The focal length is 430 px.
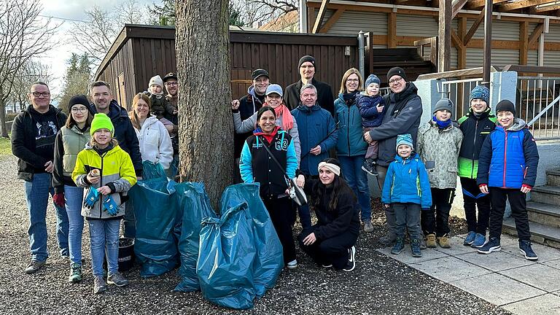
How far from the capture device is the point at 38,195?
4238 millimetres

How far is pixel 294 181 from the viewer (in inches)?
161

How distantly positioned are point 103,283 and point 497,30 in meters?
14.0

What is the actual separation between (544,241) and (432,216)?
133 cm

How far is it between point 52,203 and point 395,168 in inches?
274

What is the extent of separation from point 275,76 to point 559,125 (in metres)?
4.53

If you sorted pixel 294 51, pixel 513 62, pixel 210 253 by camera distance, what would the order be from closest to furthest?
pixel 210 253, pixel 294 51, pixel 513 62

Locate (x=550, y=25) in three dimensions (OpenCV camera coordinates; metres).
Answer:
(9.04, -4.42, 14.30)

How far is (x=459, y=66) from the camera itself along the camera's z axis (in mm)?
13016

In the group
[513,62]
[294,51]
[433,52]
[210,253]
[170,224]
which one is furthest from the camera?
[513,62]

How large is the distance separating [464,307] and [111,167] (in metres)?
3.09

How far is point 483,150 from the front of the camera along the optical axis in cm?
452

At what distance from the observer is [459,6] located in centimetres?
921

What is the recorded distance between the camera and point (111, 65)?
31.9 feet

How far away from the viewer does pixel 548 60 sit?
574 inches

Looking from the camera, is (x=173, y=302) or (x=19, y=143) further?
(x=19, y=143)

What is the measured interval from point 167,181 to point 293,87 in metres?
2.05

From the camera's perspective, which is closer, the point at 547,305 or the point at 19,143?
the point at 547,305

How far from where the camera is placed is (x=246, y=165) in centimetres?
408

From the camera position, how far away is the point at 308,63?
500 centimetres

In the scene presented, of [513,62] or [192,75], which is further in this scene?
[513,62]

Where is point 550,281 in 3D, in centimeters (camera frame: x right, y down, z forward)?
(240, 110, 380)

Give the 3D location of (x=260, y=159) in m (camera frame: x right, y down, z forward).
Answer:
(-0.18, 0.02, 4.05)
